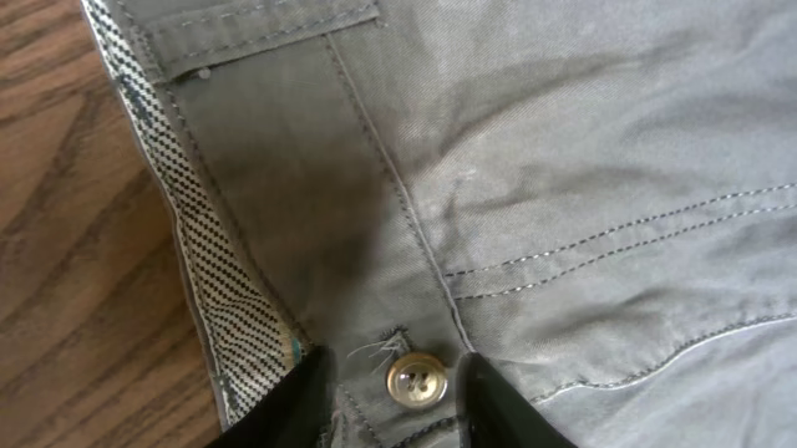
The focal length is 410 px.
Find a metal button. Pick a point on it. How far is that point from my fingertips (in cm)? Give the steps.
Where the fingertips would meet: at (395, 368), depth ≈ 9.5 cm
Metal button: at (416, 373), depth ≈ 11.2 cm
Ahead = object depth − fingertip depth = 11.2 − 9.5 = 1.7 cm
Right of the fingertips ≈ 0.6 cm
Down from the fingertips ≈ 0.7 cm
Distance = √(ahead² + right² + down²) = √(1.7² + 0.6² + 0.7²) = 1.9 cm
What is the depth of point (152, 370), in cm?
10.3
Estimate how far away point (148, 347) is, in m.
0.101
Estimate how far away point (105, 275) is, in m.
0.096
